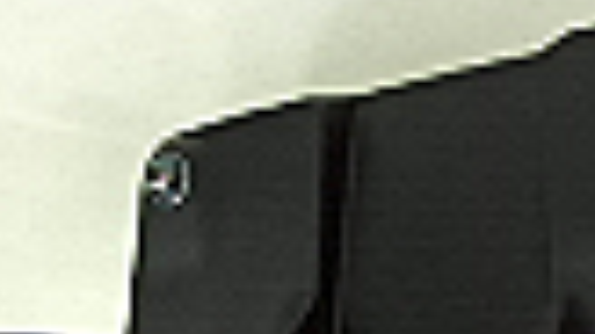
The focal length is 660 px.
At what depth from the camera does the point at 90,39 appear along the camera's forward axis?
47.93 inches

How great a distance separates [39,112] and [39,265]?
0.281 meters

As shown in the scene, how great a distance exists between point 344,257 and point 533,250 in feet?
0.545

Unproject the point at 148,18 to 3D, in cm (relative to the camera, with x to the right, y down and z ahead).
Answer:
(-24.1, -24.4, 113.9)

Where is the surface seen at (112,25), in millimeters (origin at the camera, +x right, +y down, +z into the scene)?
(-312, -241, 1189)

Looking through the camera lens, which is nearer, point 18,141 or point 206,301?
point 206,301

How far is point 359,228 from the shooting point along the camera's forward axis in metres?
0.564

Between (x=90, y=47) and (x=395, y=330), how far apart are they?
89.7cm

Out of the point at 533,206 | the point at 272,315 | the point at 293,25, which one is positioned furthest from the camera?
the point at 293,25

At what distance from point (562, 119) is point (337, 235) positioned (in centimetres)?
21.2

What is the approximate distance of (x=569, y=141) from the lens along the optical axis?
430 millimetres

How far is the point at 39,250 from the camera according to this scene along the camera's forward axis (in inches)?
47.95

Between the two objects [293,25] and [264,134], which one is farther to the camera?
[293,25]

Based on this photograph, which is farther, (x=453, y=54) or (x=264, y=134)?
(x=453, y=54)

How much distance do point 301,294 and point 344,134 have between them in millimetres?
151

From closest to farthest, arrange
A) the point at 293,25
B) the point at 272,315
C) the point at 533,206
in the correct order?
the point at 533,206, the point at 272,315, the point at 293,25

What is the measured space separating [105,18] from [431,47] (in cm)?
63.2

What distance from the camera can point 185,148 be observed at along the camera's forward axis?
0.663m

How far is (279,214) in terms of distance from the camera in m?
0.579

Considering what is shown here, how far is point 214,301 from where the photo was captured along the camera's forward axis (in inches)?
23.54

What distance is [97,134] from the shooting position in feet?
3.839

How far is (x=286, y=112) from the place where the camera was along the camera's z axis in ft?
1.992

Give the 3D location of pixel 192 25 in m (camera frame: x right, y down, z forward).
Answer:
(-0.161, -0.221, 1.077)
